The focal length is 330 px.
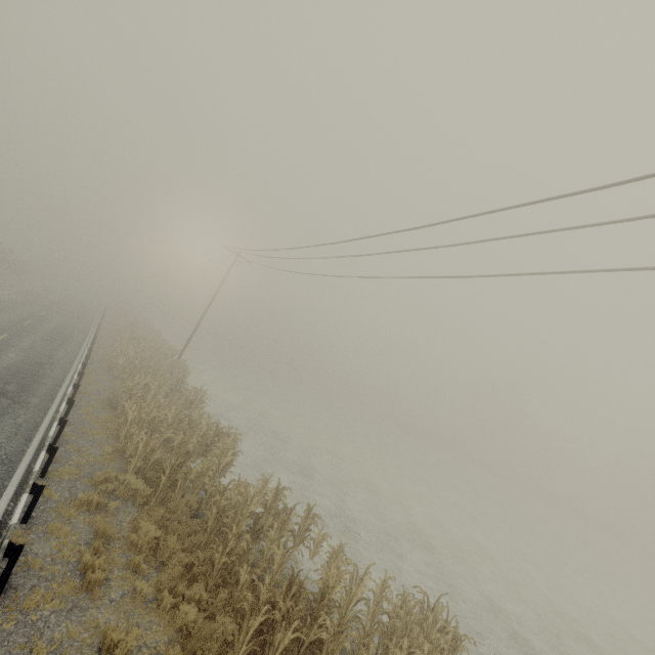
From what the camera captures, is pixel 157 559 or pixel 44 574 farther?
pixel 157 559

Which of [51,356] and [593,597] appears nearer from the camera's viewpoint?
[51,356]

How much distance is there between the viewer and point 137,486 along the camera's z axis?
9938mm

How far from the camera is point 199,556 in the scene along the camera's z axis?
333 inches

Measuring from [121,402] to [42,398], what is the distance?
301 centimetres

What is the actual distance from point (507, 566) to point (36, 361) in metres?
28.3

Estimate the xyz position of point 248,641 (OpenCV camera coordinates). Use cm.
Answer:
(-165, 651, 679)

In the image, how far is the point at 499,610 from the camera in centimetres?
1373

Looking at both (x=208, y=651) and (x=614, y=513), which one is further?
(x=614, y=513)

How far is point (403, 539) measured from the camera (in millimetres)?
16438

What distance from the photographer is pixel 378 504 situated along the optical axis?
1983cm

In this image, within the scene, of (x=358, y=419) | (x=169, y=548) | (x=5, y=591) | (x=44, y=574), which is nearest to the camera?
(x=5, y=591)

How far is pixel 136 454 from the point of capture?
11.0 metres

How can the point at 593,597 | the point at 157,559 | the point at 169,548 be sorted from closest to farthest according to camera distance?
the point at 157,559
the point at 169,548
the point at 593,597

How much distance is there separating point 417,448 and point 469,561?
1320 inches

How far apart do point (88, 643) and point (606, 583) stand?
3448 cm

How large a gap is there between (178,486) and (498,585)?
634 inches

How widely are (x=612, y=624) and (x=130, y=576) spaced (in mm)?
24227

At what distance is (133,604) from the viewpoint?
688cm

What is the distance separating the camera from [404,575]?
13188mm
